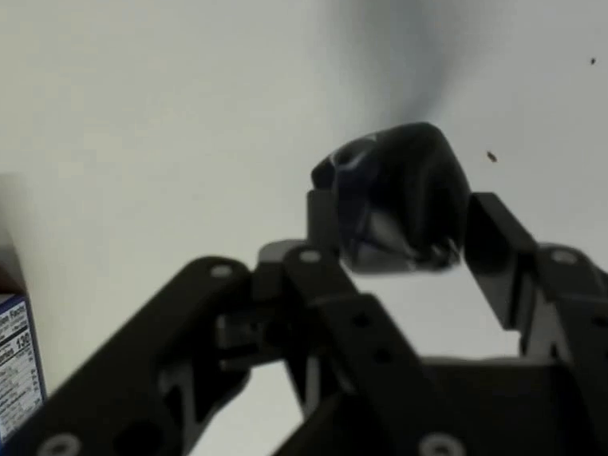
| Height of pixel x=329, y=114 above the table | 0.000 metres. |
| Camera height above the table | 0.268 metres. |
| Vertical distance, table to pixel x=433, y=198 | 0.095 metres. |
